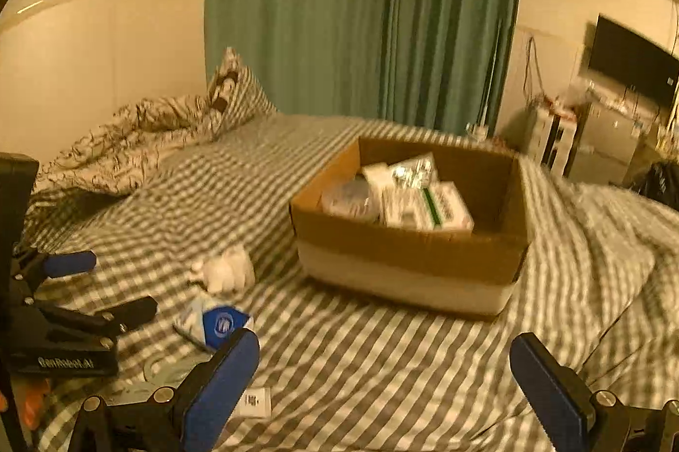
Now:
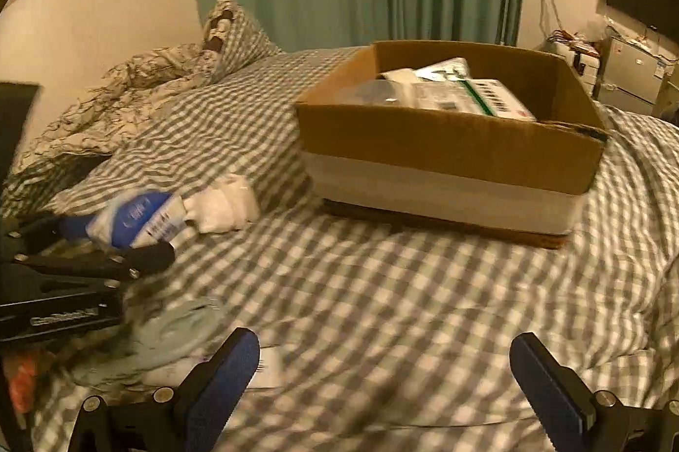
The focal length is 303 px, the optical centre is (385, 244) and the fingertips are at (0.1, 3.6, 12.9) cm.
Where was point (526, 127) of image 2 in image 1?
[461, 240]
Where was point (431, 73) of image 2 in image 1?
[403, 171]
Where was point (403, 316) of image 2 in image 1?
[364, 371]
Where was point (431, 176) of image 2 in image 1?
[390, 269]
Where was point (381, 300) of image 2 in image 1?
[348, 358]
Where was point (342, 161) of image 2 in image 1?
[324, 252]
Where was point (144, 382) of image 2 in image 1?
[141, 398]
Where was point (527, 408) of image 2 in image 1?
[454, 441]
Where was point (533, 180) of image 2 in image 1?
[468, 275]
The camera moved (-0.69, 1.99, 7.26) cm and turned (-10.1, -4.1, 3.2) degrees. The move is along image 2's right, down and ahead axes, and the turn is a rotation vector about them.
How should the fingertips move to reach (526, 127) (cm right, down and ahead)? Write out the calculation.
Match in image 1: (461, 240)
Lens distortion: too large to triangulate
Depth by eye ≈ 15.1 cm
Right of the camera ≈ 8.1 cm
Down from the camera ≈ -6.8 cm
From the fingertips = (right, down, depth) - fingertips = (8.1, -6.8, 15.1) - (0.1, 3.6, 12.9) = (8.0, -10.4, 2.2) cm
Between the fingers? no
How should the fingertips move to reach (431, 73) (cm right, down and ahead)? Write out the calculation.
Match in image 1: (403, 171)
Lens distortion: too large to triangulate
Depth by eye ≈ 27.9 cm
Right of the camera ≈ 4.9 cm
Down from the camera ≈ -18.1 cm
From the fingertips = (right, down, depth) - fingertips = (4.9, -18.1, 27.9) - (0.1, 3.6, 12.9) = (4.8, -21.7, 15.0) cm
Between the fingers? no
